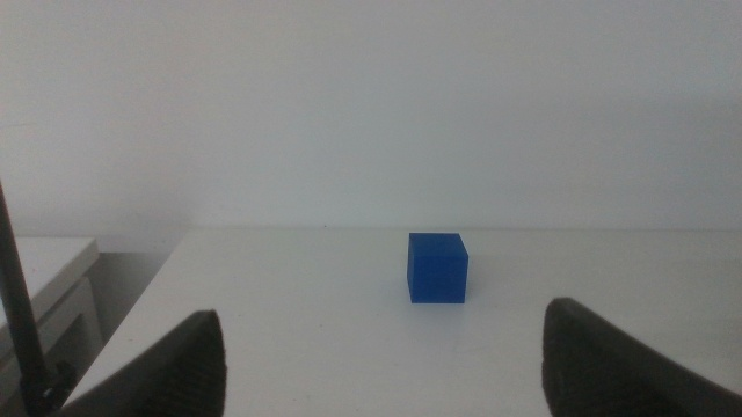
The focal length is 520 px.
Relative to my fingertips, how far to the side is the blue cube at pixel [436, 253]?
6 centimeters right or so.
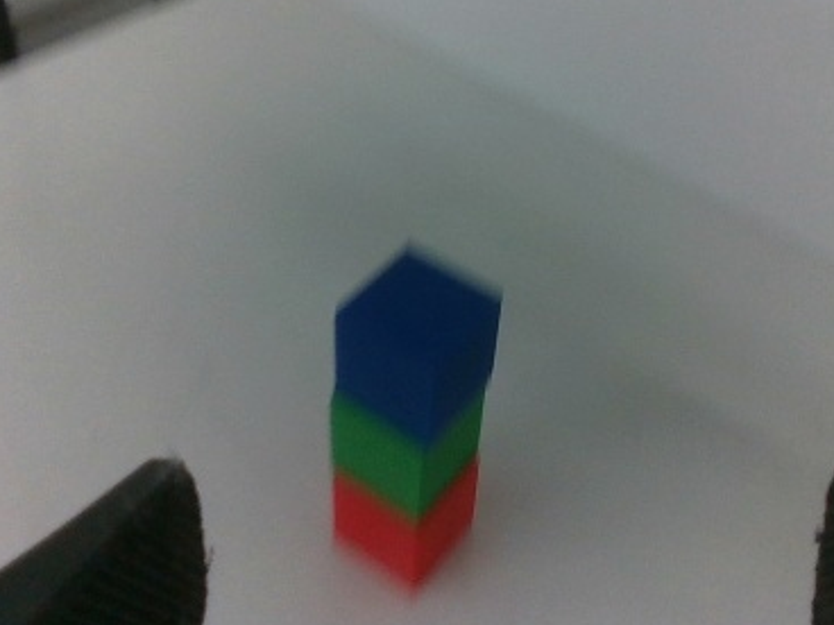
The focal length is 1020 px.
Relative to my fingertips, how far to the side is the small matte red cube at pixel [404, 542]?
3 centimeters left or so.
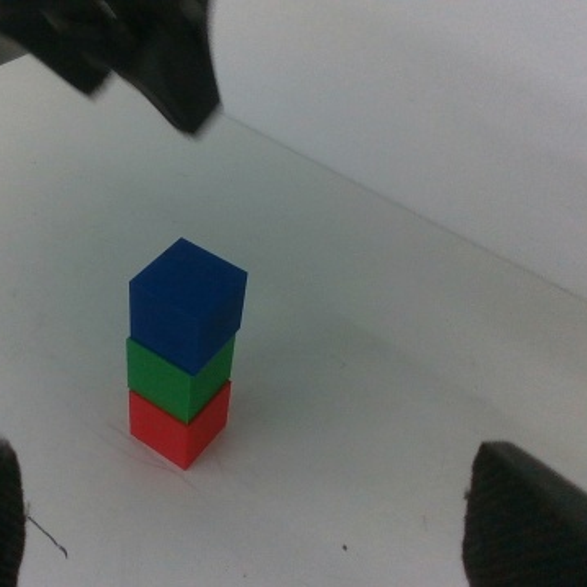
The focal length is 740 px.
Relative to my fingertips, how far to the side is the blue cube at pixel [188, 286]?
2 centimeters left or so.
